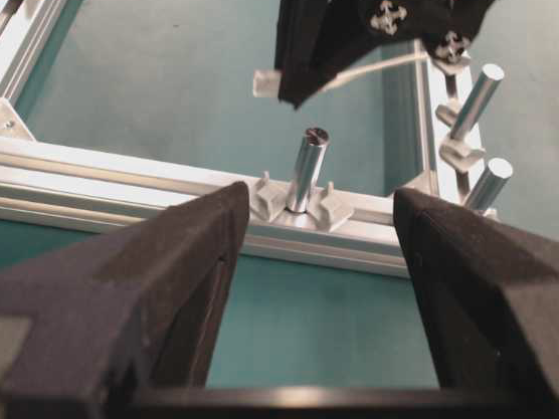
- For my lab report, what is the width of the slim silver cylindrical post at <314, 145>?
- Approximately 1.2 cm
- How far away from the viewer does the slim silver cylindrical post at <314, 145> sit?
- Approximately 28.4 cm
